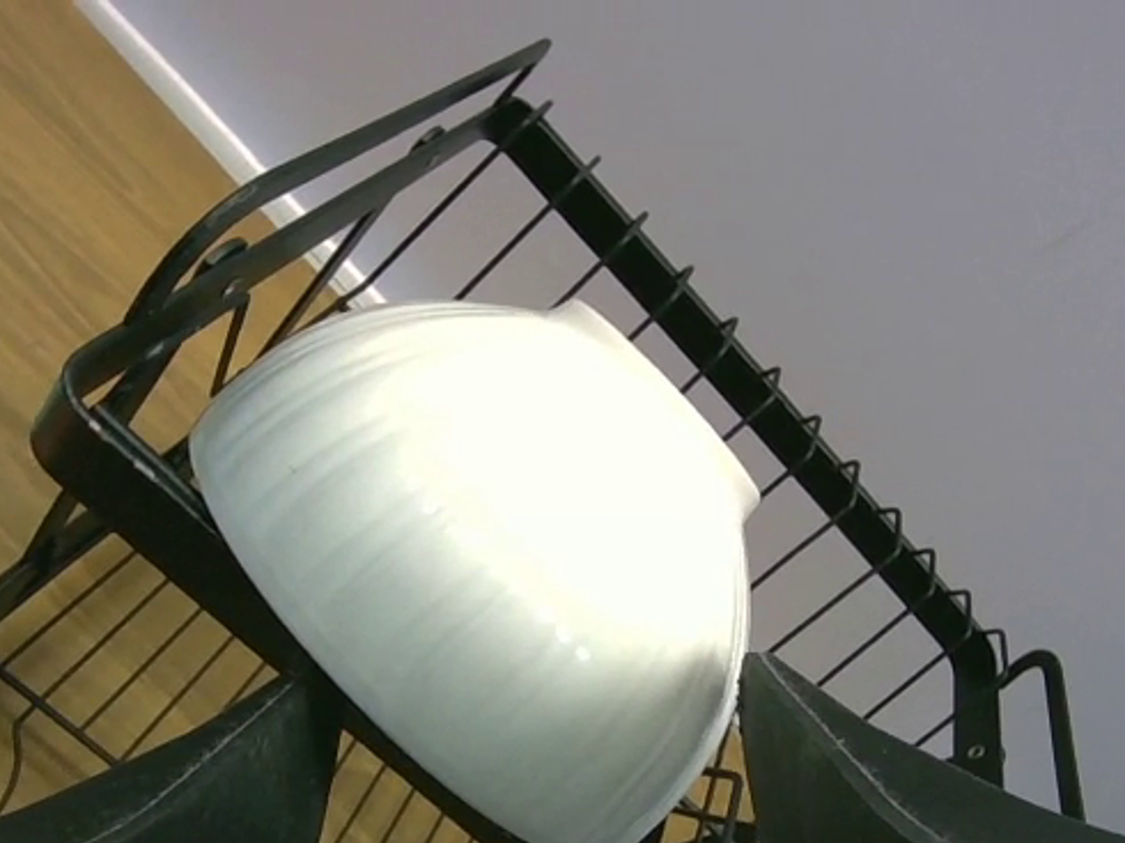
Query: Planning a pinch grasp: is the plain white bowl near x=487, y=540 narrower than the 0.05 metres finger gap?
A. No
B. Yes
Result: A
